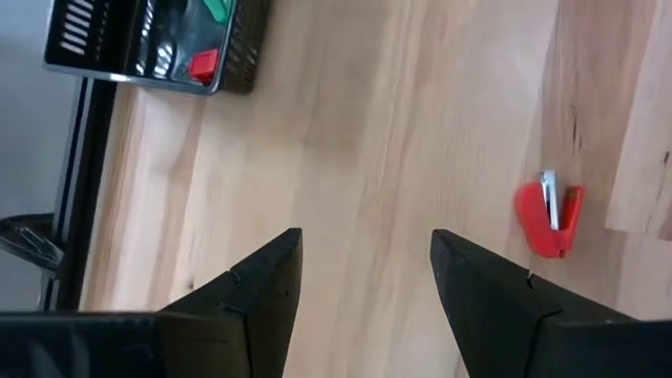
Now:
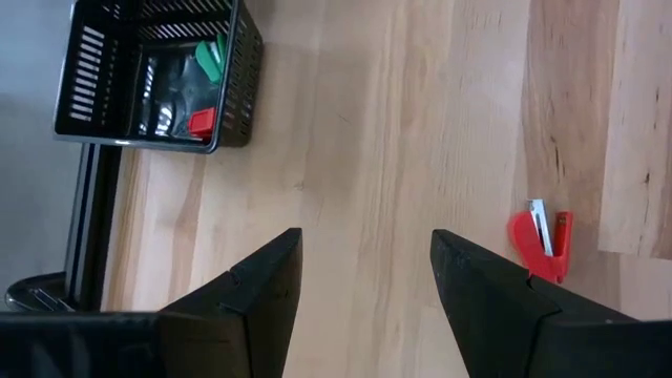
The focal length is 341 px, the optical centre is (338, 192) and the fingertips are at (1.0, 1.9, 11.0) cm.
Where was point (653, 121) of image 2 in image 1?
out of view
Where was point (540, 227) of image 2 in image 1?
[549, 199]
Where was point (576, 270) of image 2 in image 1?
[581, 244]
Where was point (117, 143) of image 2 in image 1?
[112, 78]
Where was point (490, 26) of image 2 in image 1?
out of view
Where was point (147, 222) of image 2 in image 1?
[140, 168]
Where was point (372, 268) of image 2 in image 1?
[371, 229]
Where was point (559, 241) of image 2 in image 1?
[566, 215]
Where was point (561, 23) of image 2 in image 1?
out of view
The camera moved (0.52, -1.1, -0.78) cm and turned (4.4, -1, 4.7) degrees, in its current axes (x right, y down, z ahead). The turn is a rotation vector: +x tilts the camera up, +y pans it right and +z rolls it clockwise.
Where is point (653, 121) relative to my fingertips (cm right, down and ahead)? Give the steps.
In image 1: out of view, so can't triangulate
Depth ~ 17.7 cm
Right of the camera ~ 16.6 cm
Down from the camera ~ -3.7 cm
From the fingertips = (right, down, depth) - fingertips = (16.6, -3.7, 17.7) - (1.0, 1.9, 11.0) = (15.6, -5.6, 6.7) cm
Would the fingertips close on that exact spot? no
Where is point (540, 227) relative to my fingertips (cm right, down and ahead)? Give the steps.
In image 1: (549, 199)
Lens distortion: small
With the camera's turn undone = (549, 199) rotated by (-4.4, 1, -4.7) degrees = (559, 208)
Parallax in x = 559 - 540 = 19 px
Pixels from centre = 559 - 338 = 221 px
Depth = (focal length * move right - pixels from centre * move ahead) / parallax = (341 * 0.52 - 221 * (-0.78)) / 19 = (177.32 - (-172.38)) / 19 = 349.7 / 19 = 18.4 cm
Right of the camera = (x - centre x) * depth / focal length = (540 - 338) * 18.4 / 341 = 10.9 cm
Down from the camera = (y - centre y) * depth / focal length = (227 - 192) * 18.4 / 341 = 1.9 cm
From the fingertips = (right, down, depth) - fingertips = (10.9, 1.9, 18.4) - (1.0, 1.9, 11.0) = (9.9, 0.0, 7.4) cm
Would the fingertips close on that exact spot? no
